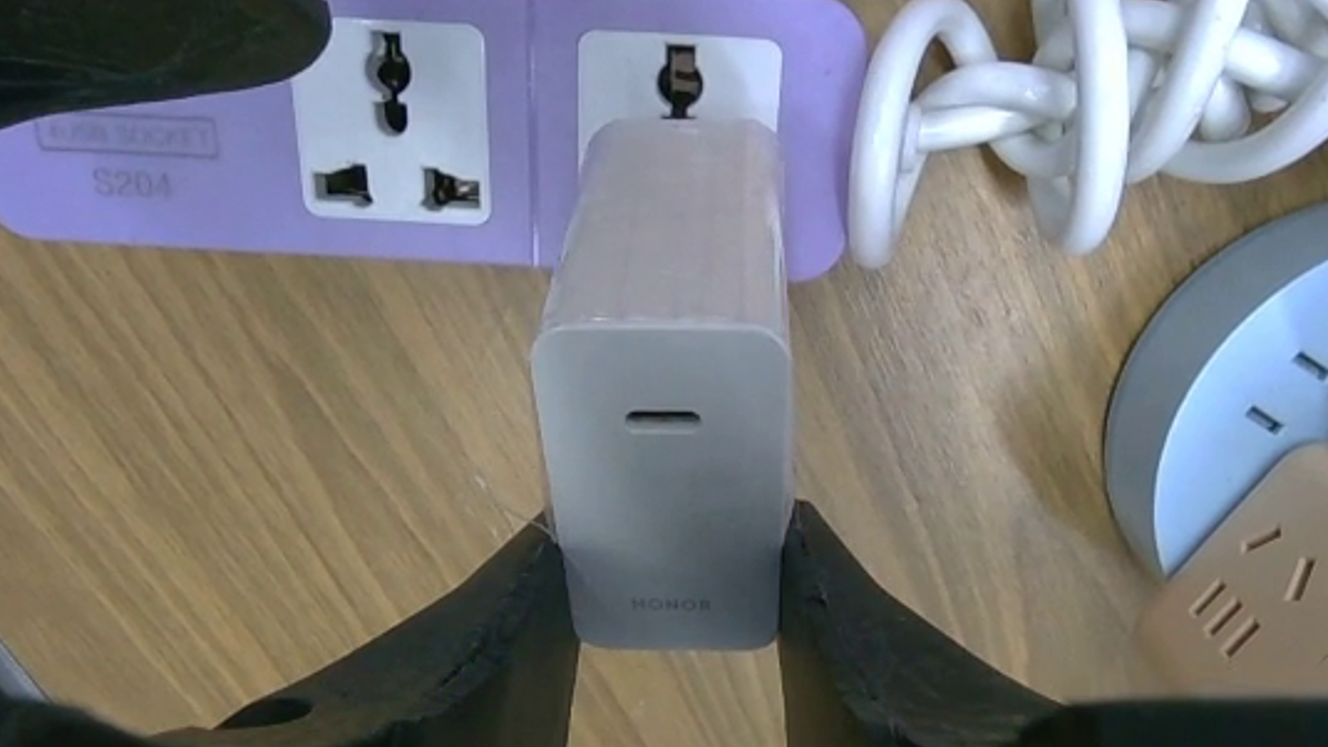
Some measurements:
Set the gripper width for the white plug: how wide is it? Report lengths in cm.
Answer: 2.8 cm
